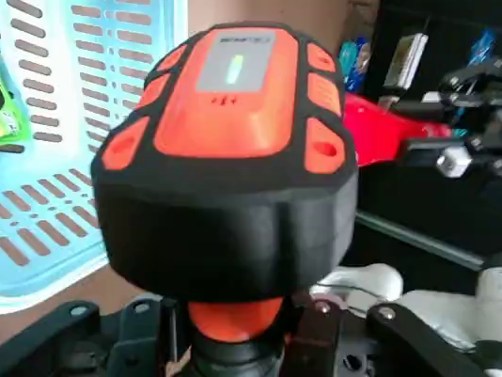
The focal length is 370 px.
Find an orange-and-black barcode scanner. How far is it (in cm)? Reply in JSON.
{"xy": [225, 179], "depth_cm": 7.2}
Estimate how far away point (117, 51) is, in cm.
39.5
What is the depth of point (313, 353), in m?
0.09
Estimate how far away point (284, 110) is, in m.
0.09
